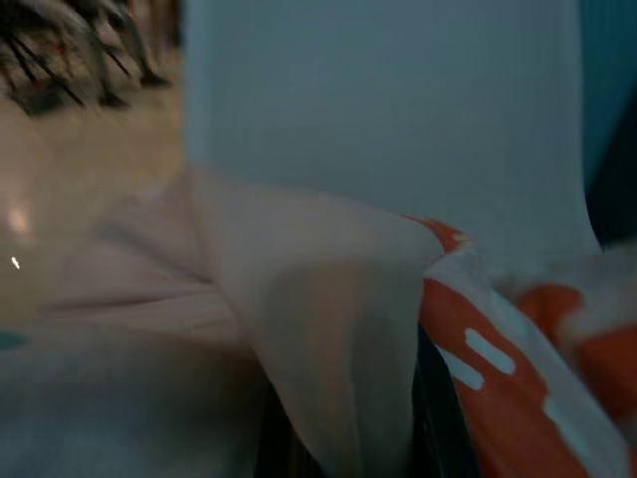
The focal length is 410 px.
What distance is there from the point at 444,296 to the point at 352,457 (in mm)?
52

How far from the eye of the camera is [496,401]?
8.6cm

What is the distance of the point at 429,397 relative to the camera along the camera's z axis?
0.213 ft

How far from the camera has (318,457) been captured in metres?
0.060

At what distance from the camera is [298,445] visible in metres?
0.060

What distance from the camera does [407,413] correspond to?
0.066 metres

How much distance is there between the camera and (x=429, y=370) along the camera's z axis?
6.8cm

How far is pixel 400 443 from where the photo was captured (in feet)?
0.209

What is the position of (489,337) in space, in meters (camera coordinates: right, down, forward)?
(0.041, 0.024, 0.099)

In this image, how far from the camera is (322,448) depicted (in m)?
0.061

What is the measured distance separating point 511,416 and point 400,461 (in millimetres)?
36

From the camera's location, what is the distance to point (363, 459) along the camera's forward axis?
6.2cm

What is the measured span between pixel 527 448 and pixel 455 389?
0.030 metres

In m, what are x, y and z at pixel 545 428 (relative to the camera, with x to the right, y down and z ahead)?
(0.049, 0.042, 0.089)

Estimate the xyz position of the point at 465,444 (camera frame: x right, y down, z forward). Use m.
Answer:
(0.021, 0.030, 0.059)

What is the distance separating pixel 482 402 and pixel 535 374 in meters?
0.030
